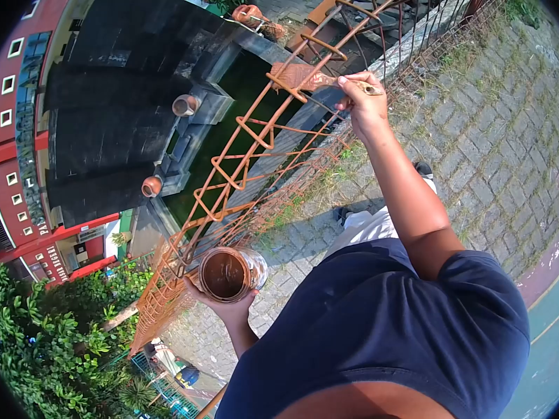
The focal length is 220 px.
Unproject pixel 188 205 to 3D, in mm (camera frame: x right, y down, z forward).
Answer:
(-1468, -75, 3252)

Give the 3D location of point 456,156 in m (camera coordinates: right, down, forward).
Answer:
(0.977, -0.303, 0.866)

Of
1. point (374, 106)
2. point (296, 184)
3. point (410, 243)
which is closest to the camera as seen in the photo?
point (374, 106)

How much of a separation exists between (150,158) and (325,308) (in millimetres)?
2815

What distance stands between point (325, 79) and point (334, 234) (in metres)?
1.157

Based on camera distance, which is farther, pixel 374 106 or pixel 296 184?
pixel 296 184

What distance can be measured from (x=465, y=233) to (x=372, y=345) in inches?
48.94

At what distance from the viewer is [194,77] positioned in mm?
1897

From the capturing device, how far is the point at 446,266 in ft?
0.663

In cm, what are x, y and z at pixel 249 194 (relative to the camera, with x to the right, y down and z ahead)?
(-28.6, -14.3, 200.9)

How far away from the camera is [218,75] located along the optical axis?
211.5 centimetres

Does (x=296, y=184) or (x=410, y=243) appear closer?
(x=410, y=243)

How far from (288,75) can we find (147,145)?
2553mm

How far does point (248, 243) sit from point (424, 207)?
1394 mm

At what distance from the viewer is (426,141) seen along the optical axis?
0.952m

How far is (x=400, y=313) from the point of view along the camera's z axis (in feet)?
0.568

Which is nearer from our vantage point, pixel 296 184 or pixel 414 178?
pixel 414 178

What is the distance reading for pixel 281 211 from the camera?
1473 mm

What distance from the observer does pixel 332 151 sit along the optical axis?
1.185 metres

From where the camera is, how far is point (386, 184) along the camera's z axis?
330 millimetres

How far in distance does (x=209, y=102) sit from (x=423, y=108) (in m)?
1.878

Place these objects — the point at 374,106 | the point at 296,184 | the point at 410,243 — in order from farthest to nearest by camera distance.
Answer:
1. the point at 296,184
2. the point at 410,243
3. the point at 374,106

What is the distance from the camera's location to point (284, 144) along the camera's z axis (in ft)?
5.578
